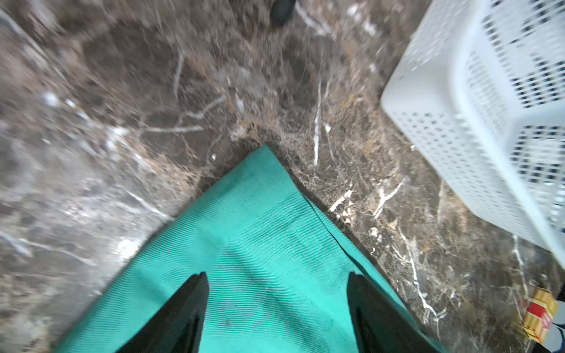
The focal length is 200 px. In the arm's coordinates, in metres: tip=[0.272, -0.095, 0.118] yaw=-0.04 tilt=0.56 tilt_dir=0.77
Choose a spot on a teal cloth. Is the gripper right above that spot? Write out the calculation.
Teal cloth: at (254, 234)
Going straight down, the gripper lands at: (238, 224)
Offset right in the picture ≈ 0.014 m
Offset up in the picture ≈ -0.011 m
Picture right, in the arm's axes = (cos(yaw), sin(yaw)) = (cos(-0.04), sin(-0.04)) = (0.999, -0.040)
Picture up, in the arm's axes = (-sin(yaw), cos(yaw)) = (0.040, 0.999)
Move = offset right · picture right + offset up · picture up = 0.014 · (0.999, -0.040) + (-0.011) · (0.040, 0.999) = (0.014, -0.012) m
New position = tip + move = (0.272, -0.095) + (0.014, -0.012) = (0.286, -0.107) m
Length of the move = √(0.014² + (-0.012)²) = 0.018 m
Lined up (within 0.02 m)? 0.018 < 0.02, so yes
